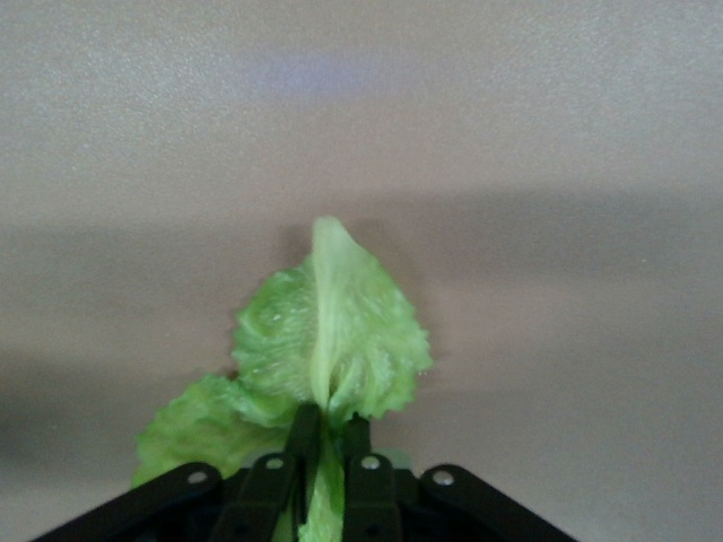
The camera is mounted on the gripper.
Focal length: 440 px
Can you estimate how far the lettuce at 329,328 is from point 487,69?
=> Best guess: 92 millimeters.
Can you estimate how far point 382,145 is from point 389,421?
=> Best guess: 96 millimeters.
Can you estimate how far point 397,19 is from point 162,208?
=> Best guess: 92 millimeters.
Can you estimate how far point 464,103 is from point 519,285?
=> Best guess: 61 millimeters.
